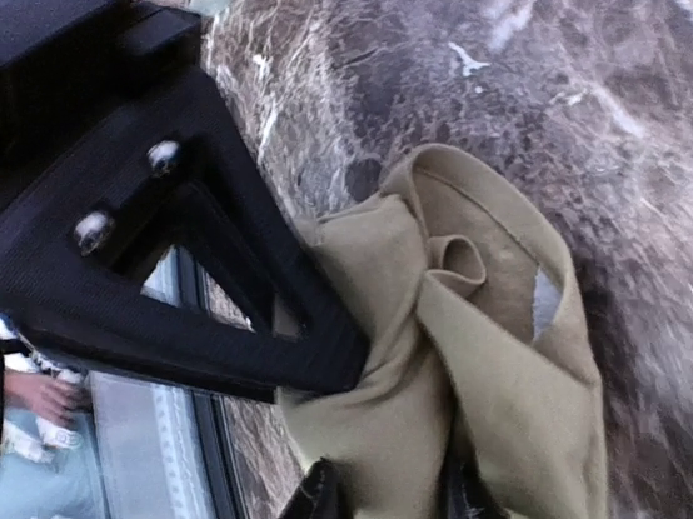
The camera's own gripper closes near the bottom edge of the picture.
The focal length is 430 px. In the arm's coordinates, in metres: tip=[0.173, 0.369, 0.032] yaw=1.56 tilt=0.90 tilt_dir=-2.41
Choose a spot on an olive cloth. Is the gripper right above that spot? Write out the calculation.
Olive cloth: at (434, 260)
Going straight down, the gripper lands at: (434, 483)
Error right in the picture: about 0.011 m
Error up in the picture: about 0.057 m
Picture right, in the arm's axes = (cos(yaw), sin(yaw)) = (cos(1.56), sin(1.56)) = (0.011, 1.000)
Picture up, in the arm's axes = (-sin(yaw), cos(yaw)) = (-1.000, 0.011)
Move = error right * picture right + error up * picture up = 0.011 * (0.011, 1.000) + 0.057 * (-1.000, 0.011) = (-0.057, 0.012) m
Goal = tip + move = (0.173, 0.369) + (-0.057, 0.012) = (0.116, 0.381) m
Length of the move = sqrt((-0.057)^2 + 0.012^2) = 0.058 m
Lined up (within 0.02 m)? 0.058 >= 0.02, so no
